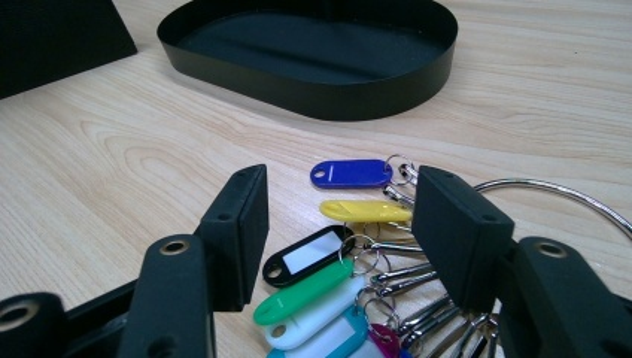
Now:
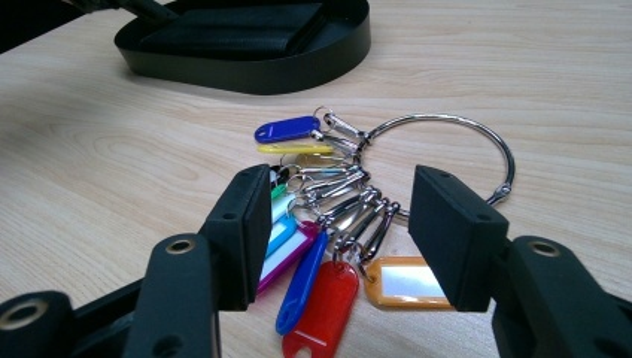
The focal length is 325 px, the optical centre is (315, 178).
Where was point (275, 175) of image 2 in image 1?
[339, 242]
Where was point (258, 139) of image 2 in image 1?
[315, 182]
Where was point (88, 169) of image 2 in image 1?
[116, 187]
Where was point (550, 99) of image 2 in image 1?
out of view
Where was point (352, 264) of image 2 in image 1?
out of view
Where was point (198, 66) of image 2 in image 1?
[249, 76]
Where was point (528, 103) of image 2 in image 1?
out of view
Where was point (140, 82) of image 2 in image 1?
[181, 82]
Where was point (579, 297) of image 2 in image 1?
on the gripper
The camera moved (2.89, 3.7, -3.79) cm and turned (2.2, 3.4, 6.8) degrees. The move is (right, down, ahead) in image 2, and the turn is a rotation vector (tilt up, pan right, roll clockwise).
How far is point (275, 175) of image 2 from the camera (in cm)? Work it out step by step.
In image 1: (339, 242)
Lens distortion: small
With the camera's turn undone = (339, 242) rotated by (-2.2, -3.4, -6.8) degrees = (328, 253)
Disparity in y = 253 - 175 = 78 px
Pixels from centre = 253 - 178 = 75 px
Depth = (focal length * move down - pixels from centre * move ahead) / disparity = (325 * 3.7 - 75 * (-3.79)) / 78 = (1202.5 - (-284.25)) / 78 = 1486.75 / 78 = 19.1 cm
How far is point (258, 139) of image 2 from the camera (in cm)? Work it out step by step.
In image 1: (315, 182)
Lens distortion: small
With the camera's turn undone = (315, 182) rotated by (-2.2, -3.4, -6.8) degrees = (297, 196)
Disparity in y = 196 - 139 = 57 px
Pixels from centre = 196 - 178 = 18 px
Depth = (focal length * move down - pixels from centre * move ahead) / disparity = (325 * 3.7 - 18 * (-3.79)) / 57 = (1202.5 - (-68.22)) / 57 = 1270.72 / 57 = 22.3 cm
